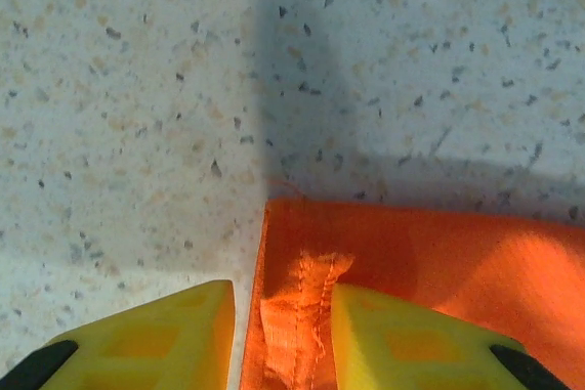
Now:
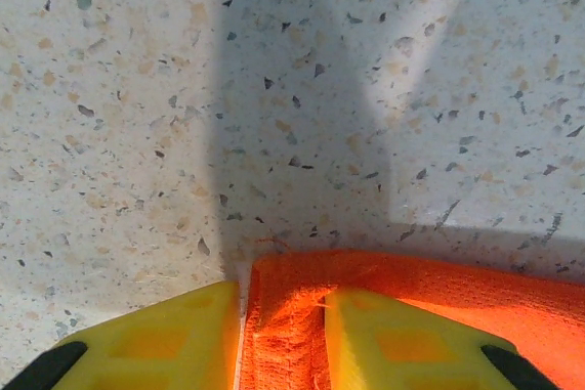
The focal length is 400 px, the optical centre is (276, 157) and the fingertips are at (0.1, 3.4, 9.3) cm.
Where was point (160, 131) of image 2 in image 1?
[181, 55]
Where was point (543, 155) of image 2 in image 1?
[525, 85]
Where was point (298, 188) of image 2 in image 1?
[306, 112]
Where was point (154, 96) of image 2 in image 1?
[177, 21]
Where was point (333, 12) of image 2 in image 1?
out of view
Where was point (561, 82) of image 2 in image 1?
[541, 18]
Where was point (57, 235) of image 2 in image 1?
[78, 156]
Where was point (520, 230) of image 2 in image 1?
[506, 158]
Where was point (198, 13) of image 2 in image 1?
out of view
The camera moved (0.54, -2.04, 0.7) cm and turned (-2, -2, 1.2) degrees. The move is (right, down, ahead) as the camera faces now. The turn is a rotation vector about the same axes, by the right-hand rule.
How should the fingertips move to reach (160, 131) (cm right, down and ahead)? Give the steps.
In image 1: (181, 55)
Lens distortion: small
Without the rotation = (181, 55) rotated by (2, 2, -1.2) degrees = (193, 43)
Disparity in y = 43 - 131 = -88 px
Pixels from centre = 43 - 157 = -114 px
Depth = (focal length * move down - pixels from centre * move ahead) / disparity = (400 * (-2.04) - (-114) * 0.7) / (-88) = (-816 - (-79.8)) / (-88) = -736.2 / (-88) = 8.4 cm
Right of the camera = (x - centre x) * depth / focal length = (160 - 276) * 8.4 / 400 = -2.4 cm
Down from the camera = (y - centre y) * depth / focal length = (131 - 157) * 8.4 / 400 = -0.5 cm
Offset = (right, down, depth) - fingertips = (-2.4, -0.5, 8.4) - (0.1, 3.4, 9.3) = (-2.5, -3.9, -0.9) cm
Would the fingertips close on that exact spot? no
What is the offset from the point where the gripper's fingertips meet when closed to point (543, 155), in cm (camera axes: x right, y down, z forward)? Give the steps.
In image 1: (525, 85)
Lens distortion: small
Without the rotation = (525, 85) rotated by (2, 2, -1.2) degrees = (545, 63)
Disparity in y = 63 - 155 = -92 px
Pixels from centre = 63 - 157 = -94 px
Depth = (focal length * move down - pixels from centre * move ahead) / disparity = (400 * (-2.04) - (-94) * 0.7) / (-92) = (-816 - (-65.8)) / (-92) = -750.2 / (-92) = 8.2 cm
Right of the camera = (x - centre x) * depth / focal length = (543 - 276) * 8.2 / 400 = 5.5 cm
Down from the camera = (y - centre y) * depth / focal length = (155 - 157) * 8.2 / 400 = 0.0 cm
Offset = (right, down, depth) - fingertips = (5.5, 0.0, 8.2) - (0.1, 3.4, 9.3) = (5.4, -3.4, -1.1) cm
Would the fingertips close on that exact spot? no
